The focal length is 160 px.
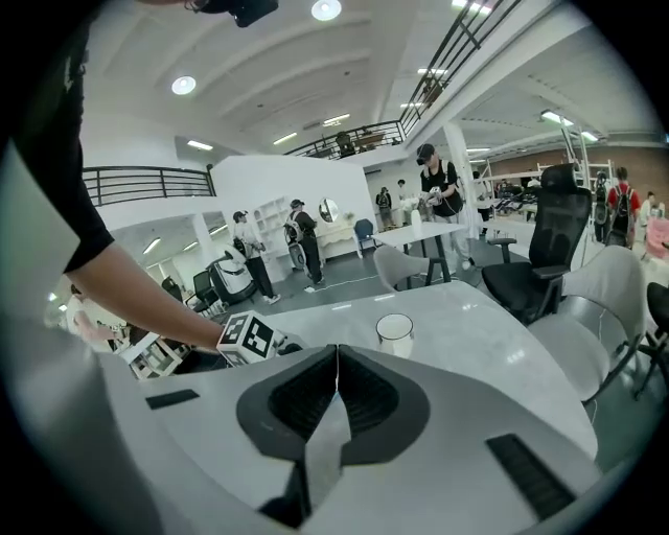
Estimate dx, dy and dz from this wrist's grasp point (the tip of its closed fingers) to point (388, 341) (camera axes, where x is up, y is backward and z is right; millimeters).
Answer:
(-92, -181, 108)

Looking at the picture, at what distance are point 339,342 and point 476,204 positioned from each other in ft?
12.178

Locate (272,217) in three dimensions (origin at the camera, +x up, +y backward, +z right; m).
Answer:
(1.271, -3.718, -1.640)

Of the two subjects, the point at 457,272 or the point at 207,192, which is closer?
the point at 457,272

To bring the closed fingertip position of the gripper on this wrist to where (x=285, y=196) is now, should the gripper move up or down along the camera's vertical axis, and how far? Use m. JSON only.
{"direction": "up", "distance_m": 1.806}

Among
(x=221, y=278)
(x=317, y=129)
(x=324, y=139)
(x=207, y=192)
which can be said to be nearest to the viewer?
(x=221, y=278)

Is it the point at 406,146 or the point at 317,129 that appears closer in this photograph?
the point at 406,146

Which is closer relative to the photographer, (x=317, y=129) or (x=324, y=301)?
(x=324, y=301)

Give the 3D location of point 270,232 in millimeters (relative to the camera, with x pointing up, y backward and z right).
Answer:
(919, -3833, -1728)

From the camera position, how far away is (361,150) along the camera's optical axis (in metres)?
4.633

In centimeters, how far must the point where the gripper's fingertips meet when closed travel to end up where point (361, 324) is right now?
41.3

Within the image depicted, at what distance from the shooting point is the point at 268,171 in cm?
339.0

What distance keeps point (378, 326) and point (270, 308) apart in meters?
2.626

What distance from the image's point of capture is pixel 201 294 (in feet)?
8.419

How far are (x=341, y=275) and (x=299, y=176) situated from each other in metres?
2.576

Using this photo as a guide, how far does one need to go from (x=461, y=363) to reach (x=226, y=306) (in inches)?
167.19

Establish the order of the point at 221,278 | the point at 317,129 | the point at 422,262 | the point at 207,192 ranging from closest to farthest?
the point at 422,262, the point at 221,278, the point at 207,192, the point at 317,129

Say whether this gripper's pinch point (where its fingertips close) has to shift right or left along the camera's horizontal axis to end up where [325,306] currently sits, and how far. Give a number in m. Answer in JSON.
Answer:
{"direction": "left", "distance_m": 0.042}

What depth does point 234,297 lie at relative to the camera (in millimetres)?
3221

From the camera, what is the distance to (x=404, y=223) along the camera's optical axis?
5.391m

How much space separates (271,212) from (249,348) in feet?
13.416

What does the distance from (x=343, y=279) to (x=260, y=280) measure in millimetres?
1529

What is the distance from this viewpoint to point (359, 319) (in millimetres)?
519

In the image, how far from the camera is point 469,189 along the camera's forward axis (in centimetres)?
234.6

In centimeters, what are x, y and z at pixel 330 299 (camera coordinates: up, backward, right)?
(-46.2, -229.1, -9.4)

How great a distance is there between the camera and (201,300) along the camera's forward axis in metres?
2.581

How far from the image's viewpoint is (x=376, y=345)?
39.1 cm
